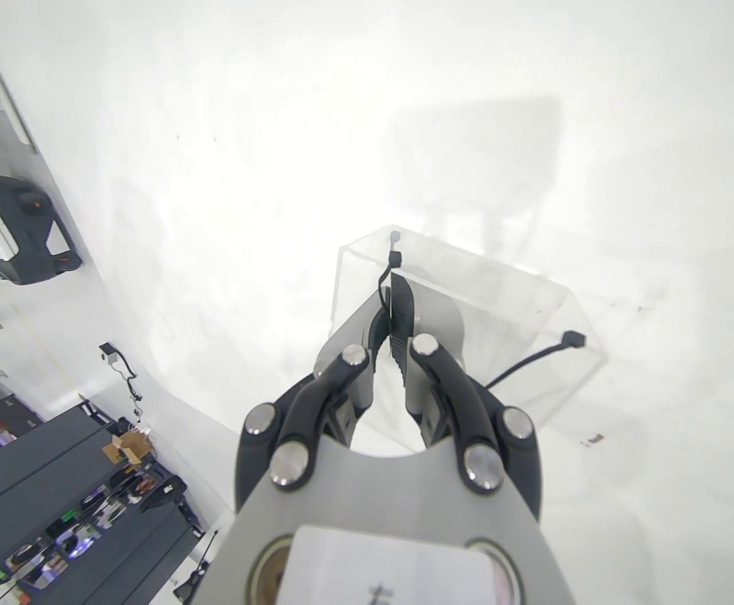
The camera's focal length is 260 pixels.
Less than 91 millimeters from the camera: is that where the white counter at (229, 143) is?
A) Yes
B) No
B
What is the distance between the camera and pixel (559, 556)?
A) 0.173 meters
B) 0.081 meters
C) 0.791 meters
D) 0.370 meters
A
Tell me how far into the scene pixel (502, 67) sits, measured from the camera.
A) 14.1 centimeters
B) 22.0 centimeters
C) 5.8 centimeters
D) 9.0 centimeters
D
